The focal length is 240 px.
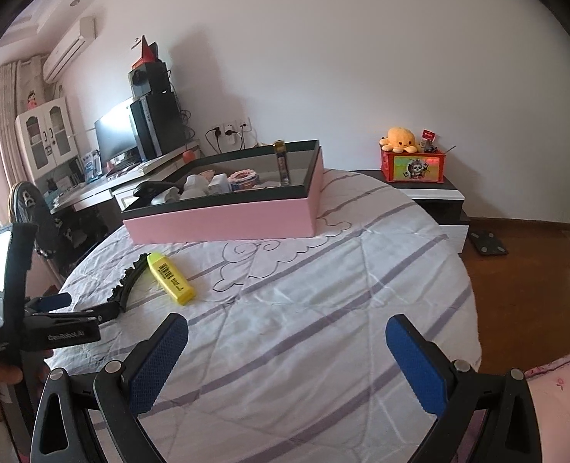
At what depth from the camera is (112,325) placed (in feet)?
0.591

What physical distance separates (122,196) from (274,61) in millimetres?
1097

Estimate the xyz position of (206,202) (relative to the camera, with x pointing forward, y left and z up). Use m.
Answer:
(0.260, 0.090, 0.034)

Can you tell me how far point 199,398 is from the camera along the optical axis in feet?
0.382

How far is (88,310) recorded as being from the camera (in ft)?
0.494

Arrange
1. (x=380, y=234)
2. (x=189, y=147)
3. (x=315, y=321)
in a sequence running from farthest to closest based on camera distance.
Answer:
(x=189, y=147) > (x=380, y=234) > (x=315, y=321)

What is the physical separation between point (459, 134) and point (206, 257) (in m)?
1.494

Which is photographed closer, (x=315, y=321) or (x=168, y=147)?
(x=315, y=321)

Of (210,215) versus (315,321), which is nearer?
(315,321)

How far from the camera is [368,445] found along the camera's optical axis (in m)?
0.078

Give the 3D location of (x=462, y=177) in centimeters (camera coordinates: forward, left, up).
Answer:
(116.2, -111.6, 36.3)

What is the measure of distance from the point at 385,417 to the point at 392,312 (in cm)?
7.7

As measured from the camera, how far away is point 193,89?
3.981 ft

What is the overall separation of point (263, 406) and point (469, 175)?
1637 mm

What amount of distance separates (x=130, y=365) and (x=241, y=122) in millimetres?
1435

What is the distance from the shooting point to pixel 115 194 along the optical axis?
1.050m

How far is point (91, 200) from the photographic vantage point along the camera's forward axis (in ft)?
3.623

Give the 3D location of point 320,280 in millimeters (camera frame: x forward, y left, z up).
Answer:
(194, -30, -40)

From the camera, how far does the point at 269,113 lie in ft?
4.079

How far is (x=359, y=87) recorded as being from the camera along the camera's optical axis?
42.00 inches

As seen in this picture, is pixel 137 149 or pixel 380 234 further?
pixel 137 149

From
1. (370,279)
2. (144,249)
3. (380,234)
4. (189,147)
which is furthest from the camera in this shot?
(189,147)

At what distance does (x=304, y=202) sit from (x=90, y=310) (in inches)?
9.27
